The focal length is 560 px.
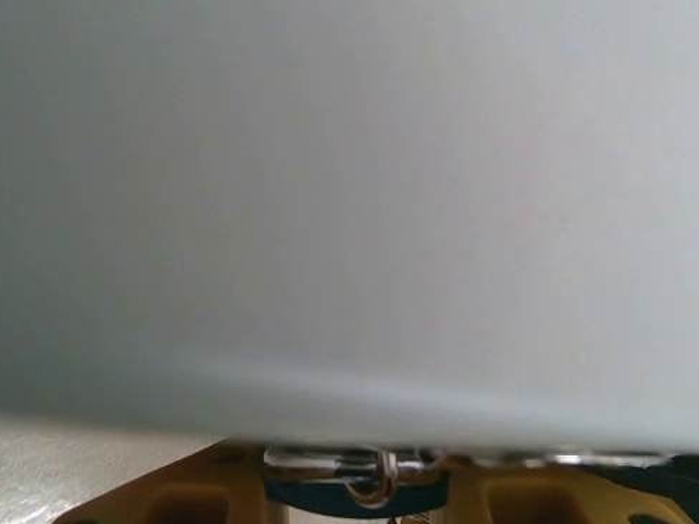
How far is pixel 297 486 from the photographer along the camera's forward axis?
0.238ft

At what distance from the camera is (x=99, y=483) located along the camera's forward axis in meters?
0.143

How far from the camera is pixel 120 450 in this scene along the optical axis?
0.482ft

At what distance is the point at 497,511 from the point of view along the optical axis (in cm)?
6.7

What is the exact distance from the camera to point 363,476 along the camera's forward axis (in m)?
0.073

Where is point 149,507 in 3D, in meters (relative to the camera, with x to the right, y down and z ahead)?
(-0.024, 0.029, 0.066)

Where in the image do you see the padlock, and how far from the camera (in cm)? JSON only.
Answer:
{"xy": [327, 490], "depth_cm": 7.3}

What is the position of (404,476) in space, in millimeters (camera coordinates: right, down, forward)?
(7, 28, 73)

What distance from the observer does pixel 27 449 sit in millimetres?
129

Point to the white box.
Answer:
[327, 164]

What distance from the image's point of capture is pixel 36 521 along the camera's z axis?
5.18 inches

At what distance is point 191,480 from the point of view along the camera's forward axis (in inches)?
2.81
